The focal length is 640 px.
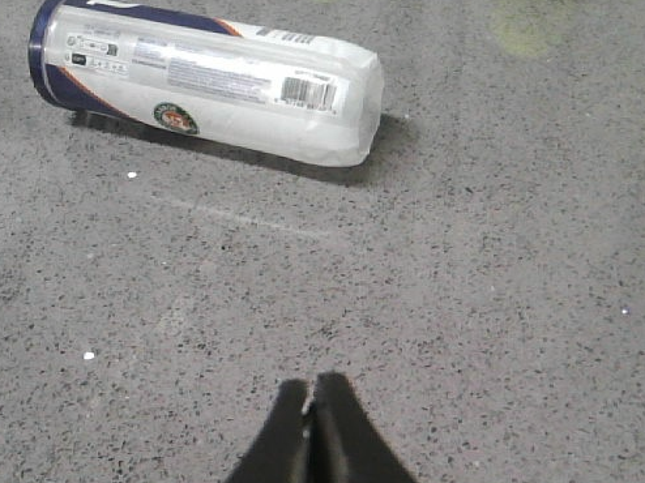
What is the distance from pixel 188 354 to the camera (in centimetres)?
32.1

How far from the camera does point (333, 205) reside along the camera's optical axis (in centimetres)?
38.9

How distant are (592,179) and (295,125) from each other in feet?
0.606

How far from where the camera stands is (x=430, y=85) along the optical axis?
46.9cm

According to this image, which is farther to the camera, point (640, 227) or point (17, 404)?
point (640, 227)

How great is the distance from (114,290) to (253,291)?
7.6 centimetres

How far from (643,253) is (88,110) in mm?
349

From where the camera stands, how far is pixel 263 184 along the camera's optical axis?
1.319 feet

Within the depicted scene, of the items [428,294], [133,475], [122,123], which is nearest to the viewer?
[133,475]

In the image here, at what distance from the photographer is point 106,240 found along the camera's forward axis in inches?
14.70

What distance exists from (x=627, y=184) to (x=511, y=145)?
0.073 metres

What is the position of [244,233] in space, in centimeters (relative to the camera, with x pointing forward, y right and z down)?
(37.5, -4.6, -0.5)

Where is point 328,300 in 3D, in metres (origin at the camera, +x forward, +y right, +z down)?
(0.341, 0.003, 0.032)

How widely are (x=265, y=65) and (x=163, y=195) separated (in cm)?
10.1

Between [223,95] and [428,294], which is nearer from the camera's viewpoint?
[428,294]

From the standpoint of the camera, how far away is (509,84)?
46.7 cm

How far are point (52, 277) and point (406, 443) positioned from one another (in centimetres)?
21.1

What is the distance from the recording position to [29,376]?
31.5 cm

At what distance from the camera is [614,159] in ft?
1.346

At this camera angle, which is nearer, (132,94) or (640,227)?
(640,227)

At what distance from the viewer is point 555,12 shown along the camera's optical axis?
0.529 metres

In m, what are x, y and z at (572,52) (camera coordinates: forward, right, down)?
(0.491, 0.188, -0.142)

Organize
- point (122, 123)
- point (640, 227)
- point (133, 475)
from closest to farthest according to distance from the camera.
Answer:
1. point (133, 475)
2. point (640, 227)
3. point (122, 123)
